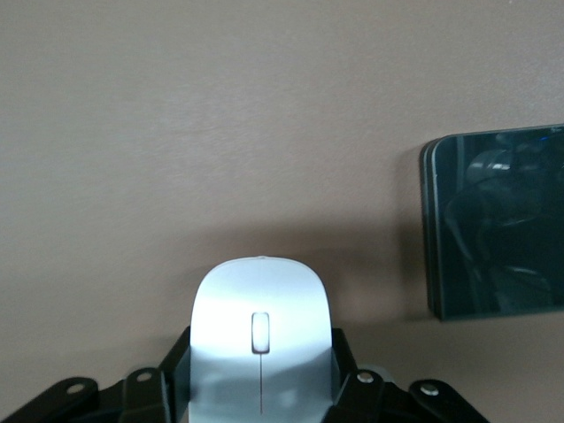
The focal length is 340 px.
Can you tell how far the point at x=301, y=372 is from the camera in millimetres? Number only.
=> 132
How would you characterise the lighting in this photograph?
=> The lighting is dim and uneven, with a bright patch in the lower centre and soft shadows nearby.
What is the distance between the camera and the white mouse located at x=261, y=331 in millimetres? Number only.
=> 137
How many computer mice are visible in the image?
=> One computer mouse
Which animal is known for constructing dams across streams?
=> The beaver
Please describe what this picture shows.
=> A white computer mouse sits between the black jaws of a gripper on a plain beige-grey surface, with a dark, glossy, flat object with rounded corners partly visible at the right.
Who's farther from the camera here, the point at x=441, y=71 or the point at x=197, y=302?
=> point at x=441, y=71
